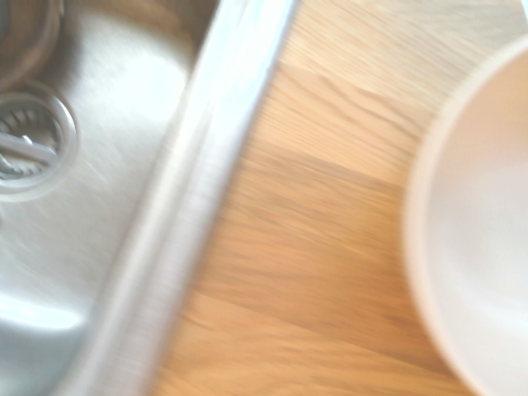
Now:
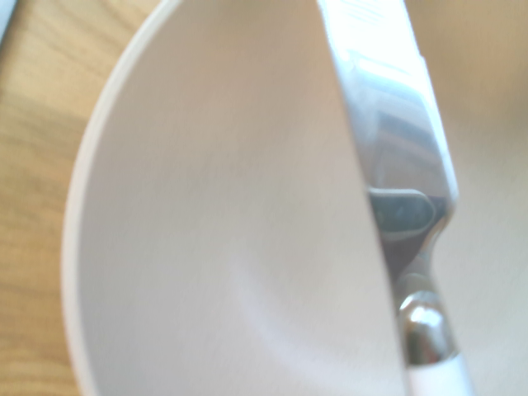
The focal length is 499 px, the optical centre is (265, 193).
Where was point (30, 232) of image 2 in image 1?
[269, 226]
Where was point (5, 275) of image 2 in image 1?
[251, 257]
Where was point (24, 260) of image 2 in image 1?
[265, 246]
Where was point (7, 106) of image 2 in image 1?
[253, 137]
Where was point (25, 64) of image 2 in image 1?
[267, 107]
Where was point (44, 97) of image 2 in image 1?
[280, 130]
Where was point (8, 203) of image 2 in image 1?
[254, 205]
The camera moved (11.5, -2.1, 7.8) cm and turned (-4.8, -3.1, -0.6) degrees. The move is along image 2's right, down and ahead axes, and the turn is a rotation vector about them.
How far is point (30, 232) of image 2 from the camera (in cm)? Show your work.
In image 1: (269, 226)
Lens distortion: small
Without the rotation = (269, 226) rotated by (4.8, 3.1, 0.6) degrees = (296, 184)
Parallax in x = 296 - 30 = 266 px
Pixels from centre = 296 - 265 = 31 px
Depth = (focal length × move right - pixels from centre × move ahead) / parallax = (499 × 11.5 - 31 × 7.8) / 266 = (5738.5 - 241.8) / 266 = 5496.7 / 266 = 20.7 cm
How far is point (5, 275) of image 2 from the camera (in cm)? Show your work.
In image 1: (251, 257)
Lens distortion: small
Without the rotation = (251, 257) rotated by (4.8, 3.1, 0.6) degrees = (278, 215)
Parallax in x = 278 - 5 = 273 px
Pixels from centre = 278 - 265 = 13 px
Depth = (focal length × move right - pixels from centre × move ahead) / parallax = (499 × 11.5 - 13 × 7.8) / 273 = (5738.5 - 101.4) / 273 = 5637.1 / 273 = 20.6 cm
